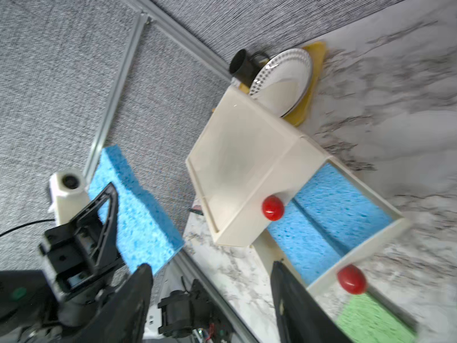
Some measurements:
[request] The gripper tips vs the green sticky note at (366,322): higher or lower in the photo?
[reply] The gripper tips are higher in the photo.
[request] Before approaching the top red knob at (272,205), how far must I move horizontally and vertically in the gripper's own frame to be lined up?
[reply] In the gripper's own frame, pointing the fingers straight at the top red knob at (272,205) calls for a shift of 79mm to the right and 68mm down.
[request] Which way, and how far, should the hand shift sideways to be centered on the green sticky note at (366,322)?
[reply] Around 225mm to the right.
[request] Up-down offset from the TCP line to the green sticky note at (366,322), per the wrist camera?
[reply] That's 228mm down, gripper frame.
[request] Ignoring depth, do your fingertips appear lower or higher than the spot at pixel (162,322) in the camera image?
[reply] The fingertips are higher in the camera image.
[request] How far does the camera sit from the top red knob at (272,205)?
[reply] The top red knob at (272,205) sits about 253mm away.
